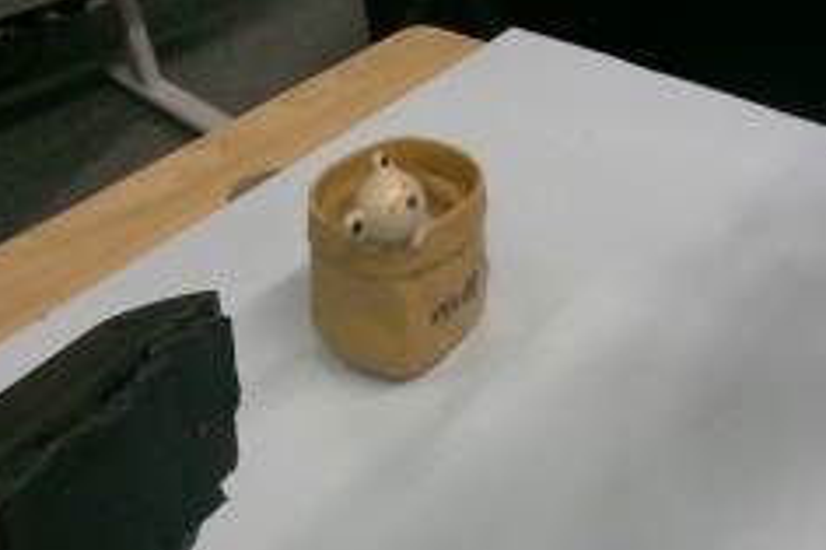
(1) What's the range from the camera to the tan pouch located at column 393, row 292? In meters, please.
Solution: 0.306 meters
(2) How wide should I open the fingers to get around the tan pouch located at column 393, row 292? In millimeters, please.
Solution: 73 millimeters
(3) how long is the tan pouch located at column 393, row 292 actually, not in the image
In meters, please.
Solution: 0.107 meters
